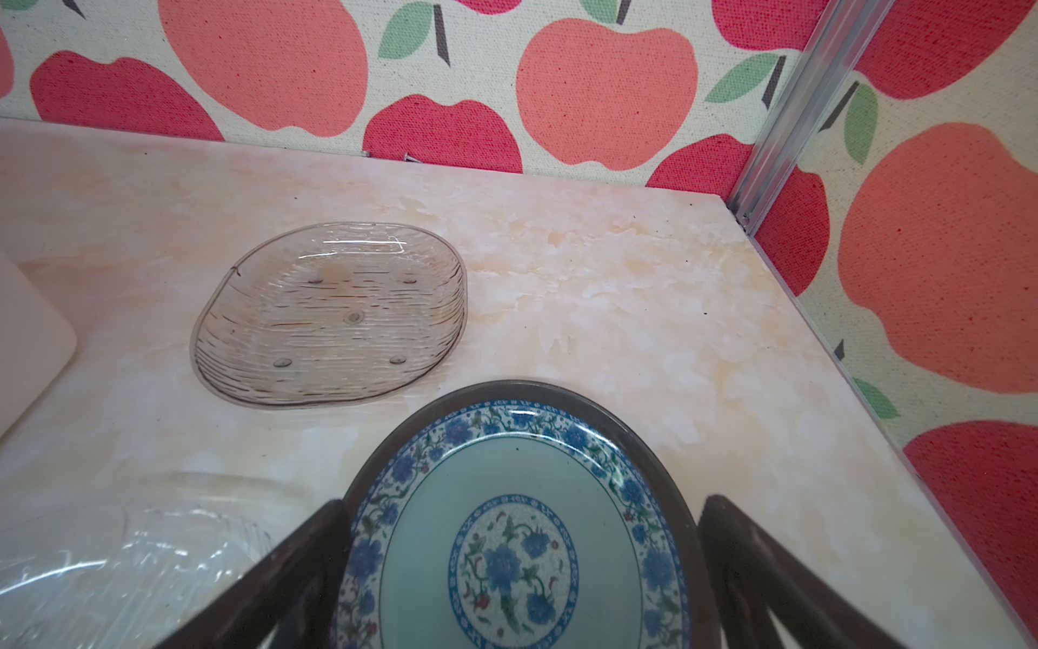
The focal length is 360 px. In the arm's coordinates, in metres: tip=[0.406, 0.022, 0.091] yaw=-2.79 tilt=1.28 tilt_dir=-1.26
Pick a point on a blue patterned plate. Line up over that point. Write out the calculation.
Blue patterned plate: pixel (517, 546)
Spot straight below the gripper: (501, 592)
Offset right in the image ≈ 0.006 m
Offset up in the image ≈ 0.016 m
Image right, in the arm's axes = (cos(yaw), sin(yaw)) = (cos(-2.79), sin(-2.79)) = (-0.939, -0.344)
Image up, in the arm's axes = (-sin(yaw), cos(yaw)) = (0.344, -0.939)
Move = offset right * image right + offset up * image up = 0.006 * (-0.939, -0.344) + 0.016 * (0.344, -0.939) = (0.000, -0.017) m
Goal = tip + move = (0.406, 0.022) + (0.000, -0.017) = (0.406, 0.005) m
Distance to move = sqrt(0.000^2 + (-0.017)^2) = 0.017 m
Lined up already (within 0.02 m)? 0.017 < 0.02, so yes
